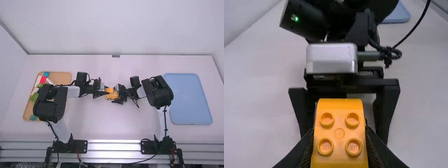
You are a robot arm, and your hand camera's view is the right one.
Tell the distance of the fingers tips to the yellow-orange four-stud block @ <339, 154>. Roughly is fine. 18 millimeters.
